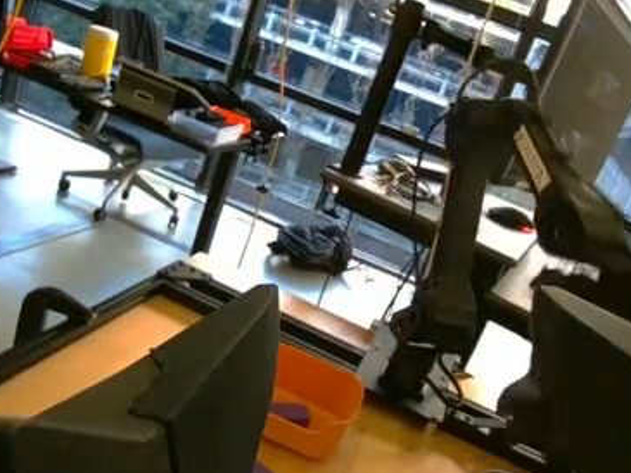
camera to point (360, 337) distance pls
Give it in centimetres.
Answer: 87.4cm
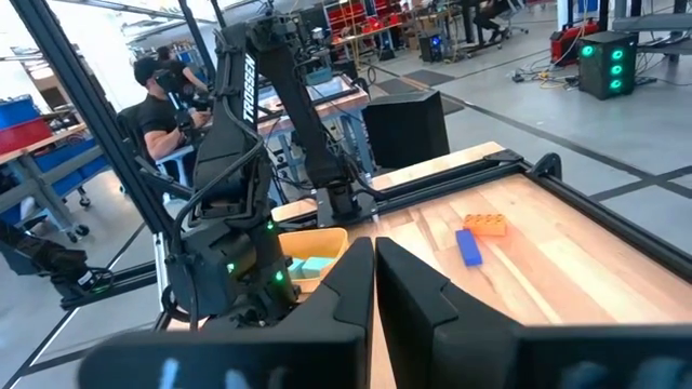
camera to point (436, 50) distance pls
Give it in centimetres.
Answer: 564.8cm
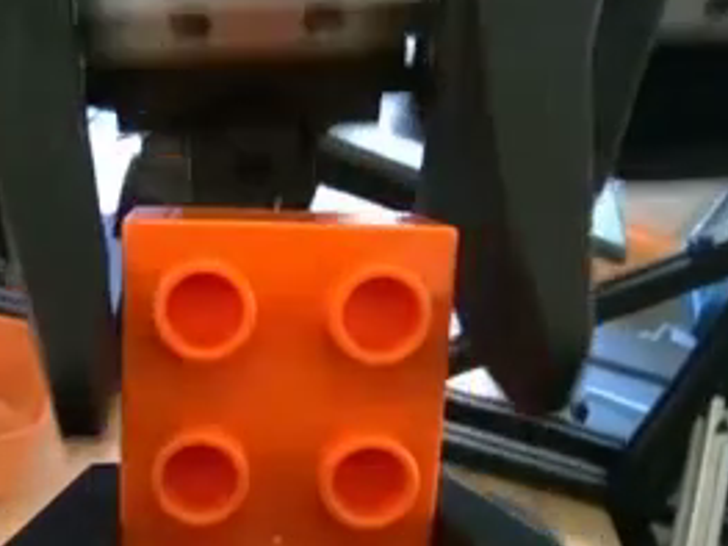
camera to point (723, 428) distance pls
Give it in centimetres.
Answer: 64.0cm
